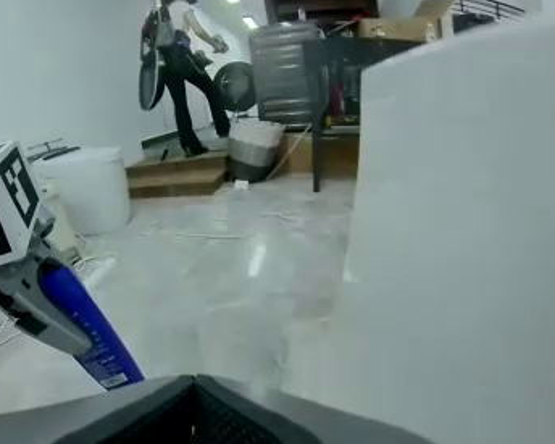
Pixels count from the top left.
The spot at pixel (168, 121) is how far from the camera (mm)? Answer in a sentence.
Judging by eye, the spot at pixel (168, 121) is 2825 millimetres from the camera.
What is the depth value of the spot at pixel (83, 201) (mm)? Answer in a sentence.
The photo places the spot at pixel (83, 201) at a depth of 1061 millimetres.
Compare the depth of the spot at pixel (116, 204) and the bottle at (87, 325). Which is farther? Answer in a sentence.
Given the spot at pixel (116, 204) and the bottle at (87, 325), the farther one from the lens is the spot at pixel (116, 204).
